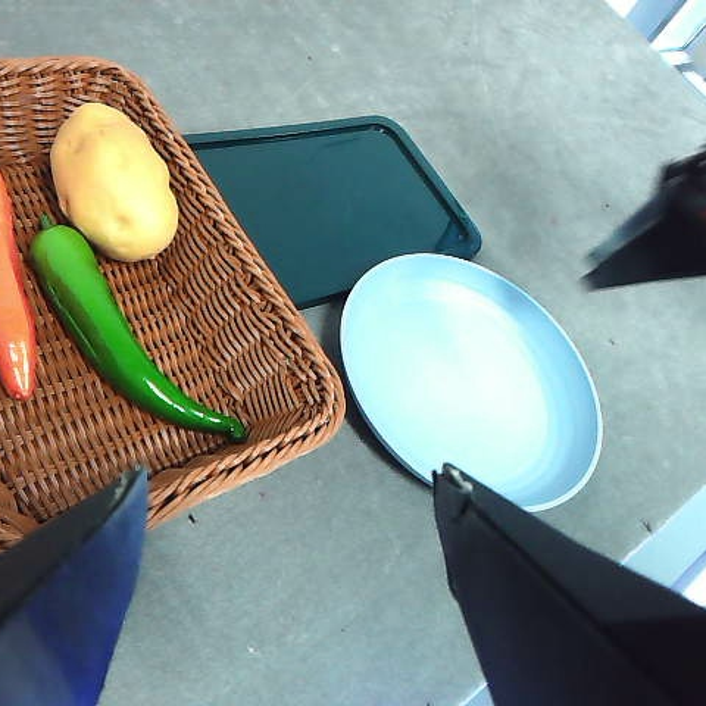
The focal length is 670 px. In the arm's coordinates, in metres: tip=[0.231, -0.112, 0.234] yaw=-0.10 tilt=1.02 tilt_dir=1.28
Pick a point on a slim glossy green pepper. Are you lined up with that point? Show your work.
Slim glossy green pepper: pixel (119, 331)
Where the gripper would land if it went straight down: (143, 693)
Error right in the picture ~ -0.041 m
Error up in the picture ~ 0.162 m
Picture right, in the arm's axes = (cos(yaw), sin(yaw)) = (cos(-0.10), sin(-0.10)) = (0.995, -0.100)
Picture up, in the arm's axes = (-sin(yaw), cos(yaw)) = (0.100, 0.995)
Move = error right * picture right + error up * picture up = -0.041 * (0.995, -0.100) + 0.162 * (0.100, 0.995) = (-0.025, 0.165) m
New position = tip + move = (0.231, -0.112) + (-0.025, 0.165) = (0.206, 0.053) m
Length of the move = sqrt((-0.025)**2 + 0.165**2) = 0.167 m
Lined up (within 0.02 m)? 0.167 >= 0.02, so no
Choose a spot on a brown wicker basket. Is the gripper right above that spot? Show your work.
Brown wicker basket: pixel (296, 427)
Where the gripper would land if it went straight down: (143, 693)
Error right in the picture ~ 0.054 m
Error up in the picture ~ 0.116 m
Picture right, in the arm's axes = (cos(yaw), sin(yaw)) = (cos(-0.10), sin(-0.10)) = (0.995, -0.100)
Picture up, in the arm's axes = (-sin(yaw), cos(yaw)) = (0.100, 0.995)
Move = error right * picture right + error up * picture up = 0.054 * (0.995, -0.100) + 0.116 * (0.100, 0.995) = (0.065, 0.110) m
New position = tip + move = (0.231, -0.112) + (0.065, 0.110) = (0.296, -0.002) m
Length of the move = sqrt(0.065**2 + 0.110**2) = 0.128 m
Lined up (within 0.02 m)? 0.128 >= 0.02, so no
